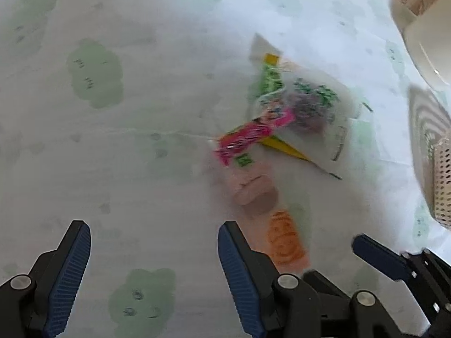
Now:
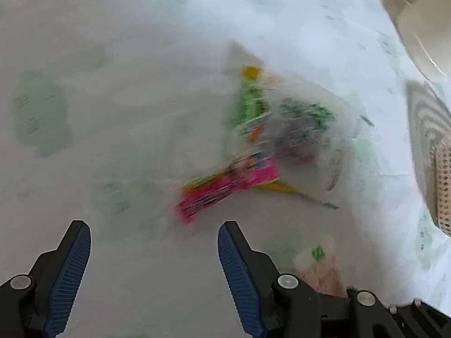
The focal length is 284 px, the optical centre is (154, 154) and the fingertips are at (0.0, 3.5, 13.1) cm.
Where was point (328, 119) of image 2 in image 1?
[333, 98]
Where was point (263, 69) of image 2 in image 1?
[281, 56]
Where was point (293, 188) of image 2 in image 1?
[303, 154]
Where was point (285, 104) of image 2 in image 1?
[298, 83]
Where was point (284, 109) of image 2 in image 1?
[297, 87]
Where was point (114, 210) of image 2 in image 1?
[153, 156]
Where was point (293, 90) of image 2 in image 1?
[305, 73]
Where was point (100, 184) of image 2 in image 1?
[144, 134]
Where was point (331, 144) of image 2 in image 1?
[336, 120]
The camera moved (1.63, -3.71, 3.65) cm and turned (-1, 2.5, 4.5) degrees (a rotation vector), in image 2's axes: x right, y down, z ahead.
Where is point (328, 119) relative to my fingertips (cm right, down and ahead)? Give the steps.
In image 1: (333, 98)
Lens distortion: too large to triangulate
Estimated depth ≈ 16.9 cm
Right of the camera ≈ 12.0 cm
Down from the camera ≈ -2.5 cm
From the fingertips = (right, down, depth) − fingertips = (12.0, -2.5, 16.9) − (0.0, 3.5, 13.1) = (12.0, -6.0, 3.8) cm
Between the fingers? no
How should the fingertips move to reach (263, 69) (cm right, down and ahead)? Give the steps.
In image 1: (281, 56)
Lens distortion: too large to triangulate
Estimated depth ≈ 19.7 cm
Right of the camera ≈ 8.2 cm
Down from the camera ≈ -6.5 cm
From the fingertips = (right, down, depth) − fingertips = (8.2, -6.5, 19.7) − (0.0, 3.5, 13.1) = (8.2, -10.0, 6.6) cm
Between the fingers? no
